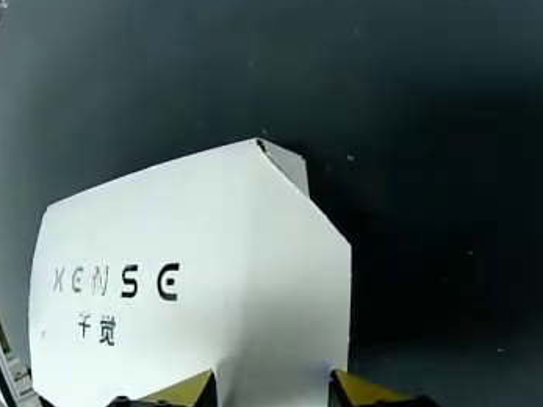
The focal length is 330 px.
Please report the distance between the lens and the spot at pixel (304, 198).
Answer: 12.3 cm
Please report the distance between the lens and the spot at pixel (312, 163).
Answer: 15.6 cm
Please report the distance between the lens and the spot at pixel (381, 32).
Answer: 13.6 cm
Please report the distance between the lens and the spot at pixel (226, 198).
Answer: 13.4 cm
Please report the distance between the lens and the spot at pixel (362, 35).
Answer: 14.0 cm
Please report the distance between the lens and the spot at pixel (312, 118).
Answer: 15.5 cm
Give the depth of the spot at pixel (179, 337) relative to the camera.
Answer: 12.7 cm
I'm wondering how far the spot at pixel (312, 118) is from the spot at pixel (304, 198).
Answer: 5.1 cm
